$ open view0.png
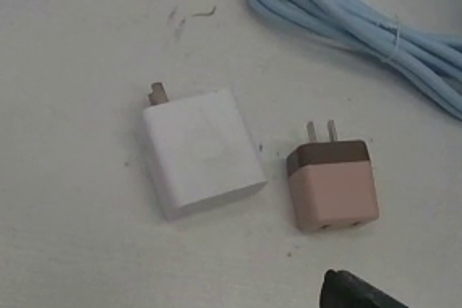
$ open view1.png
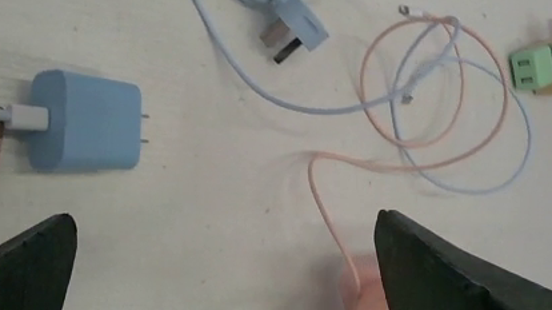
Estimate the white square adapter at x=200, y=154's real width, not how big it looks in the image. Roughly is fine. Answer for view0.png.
2 inches.
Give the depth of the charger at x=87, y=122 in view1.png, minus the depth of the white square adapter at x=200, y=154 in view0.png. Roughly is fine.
-4 inches.
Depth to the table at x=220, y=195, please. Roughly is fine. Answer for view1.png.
12 inches.
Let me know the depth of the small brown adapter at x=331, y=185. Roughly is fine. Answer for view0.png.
13 inches.
